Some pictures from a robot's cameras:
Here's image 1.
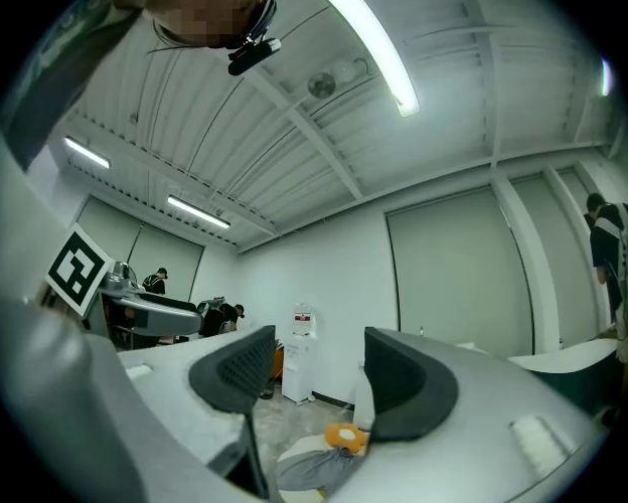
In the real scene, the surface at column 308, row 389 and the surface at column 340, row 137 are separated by 3.0 m, point to point.
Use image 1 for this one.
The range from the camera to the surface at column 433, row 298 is 1.3 m.
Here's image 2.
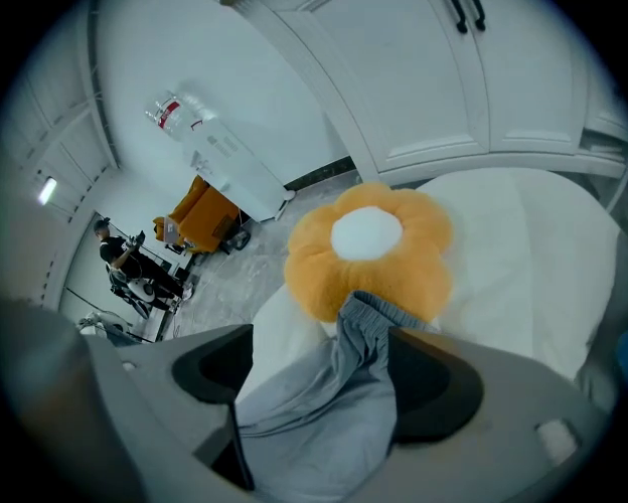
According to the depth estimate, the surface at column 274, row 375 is 0.2 m from the camera.
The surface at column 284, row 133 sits 0.8 m from the camera.
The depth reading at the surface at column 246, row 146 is 0.9 m.
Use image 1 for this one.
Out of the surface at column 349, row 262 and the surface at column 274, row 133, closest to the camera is the surface at column 274, row 133.
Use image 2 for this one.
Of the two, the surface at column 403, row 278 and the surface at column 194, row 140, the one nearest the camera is the surface at column 403, row 278.
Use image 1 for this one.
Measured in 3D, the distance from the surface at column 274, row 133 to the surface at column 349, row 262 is 1.8 m.
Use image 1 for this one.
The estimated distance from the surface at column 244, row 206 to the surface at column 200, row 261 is 2.2 m.
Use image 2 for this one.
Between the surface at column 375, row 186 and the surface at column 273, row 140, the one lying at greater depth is the surface at column 273, row 140.
